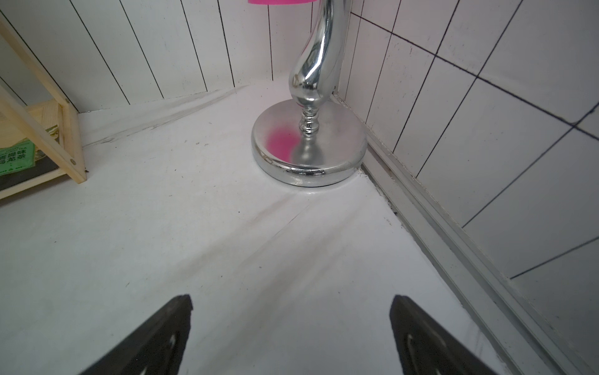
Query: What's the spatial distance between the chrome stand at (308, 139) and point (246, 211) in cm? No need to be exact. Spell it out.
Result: eleven centimetres
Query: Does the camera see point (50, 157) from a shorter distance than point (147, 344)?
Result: no
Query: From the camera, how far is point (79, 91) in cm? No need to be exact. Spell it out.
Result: thirty-four centimetres
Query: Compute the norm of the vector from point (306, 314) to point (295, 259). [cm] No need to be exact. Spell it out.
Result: four centimetres
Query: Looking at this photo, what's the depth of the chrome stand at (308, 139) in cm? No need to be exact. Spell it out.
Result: twenty-six centimetres
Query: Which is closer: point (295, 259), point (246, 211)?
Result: point (295, 259)
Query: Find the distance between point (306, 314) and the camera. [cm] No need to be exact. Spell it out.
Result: sixteen centimetres
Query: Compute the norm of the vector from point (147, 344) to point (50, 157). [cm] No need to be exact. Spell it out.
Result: twenty-seven centimetres
